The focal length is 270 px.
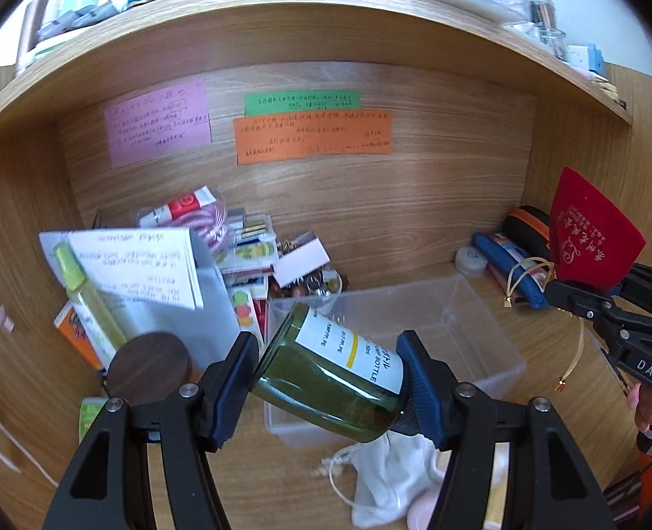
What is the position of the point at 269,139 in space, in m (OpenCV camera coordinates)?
(-0.071, -0.157, 0.313)

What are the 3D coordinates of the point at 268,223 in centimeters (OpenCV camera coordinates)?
(-7.2, -5.2, 33.4)

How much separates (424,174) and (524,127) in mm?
252

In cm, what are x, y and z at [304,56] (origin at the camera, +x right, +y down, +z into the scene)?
(-2.5, -23.7, 24.5)

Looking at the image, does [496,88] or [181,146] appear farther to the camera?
[496,88]

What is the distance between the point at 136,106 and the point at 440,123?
421mm

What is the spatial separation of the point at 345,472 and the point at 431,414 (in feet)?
0.700

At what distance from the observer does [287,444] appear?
22.3 centimetres

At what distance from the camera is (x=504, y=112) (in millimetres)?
345

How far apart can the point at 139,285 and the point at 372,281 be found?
0.359 metres

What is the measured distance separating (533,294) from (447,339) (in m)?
0.162

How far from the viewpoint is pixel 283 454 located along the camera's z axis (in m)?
0.229

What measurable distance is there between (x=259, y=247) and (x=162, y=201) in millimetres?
161

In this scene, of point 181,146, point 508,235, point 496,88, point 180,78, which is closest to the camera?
point 180,78

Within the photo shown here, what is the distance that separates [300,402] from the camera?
3.15 inches

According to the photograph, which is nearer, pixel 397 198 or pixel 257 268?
pixel 257 268

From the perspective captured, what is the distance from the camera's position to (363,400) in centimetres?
8.2

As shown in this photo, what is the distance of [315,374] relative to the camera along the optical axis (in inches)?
3.18

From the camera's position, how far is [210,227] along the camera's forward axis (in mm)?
269

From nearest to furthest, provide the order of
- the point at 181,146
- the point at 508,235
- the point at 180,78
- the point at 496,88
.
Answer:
the point at 180,78
the point at 181,146
the point at 496,88
the point at 508,235

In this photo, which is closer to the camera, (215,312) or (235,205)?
(215,312)

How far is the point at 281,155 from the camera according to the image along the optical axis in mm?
328

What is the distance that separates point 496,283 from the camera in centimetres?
43.4
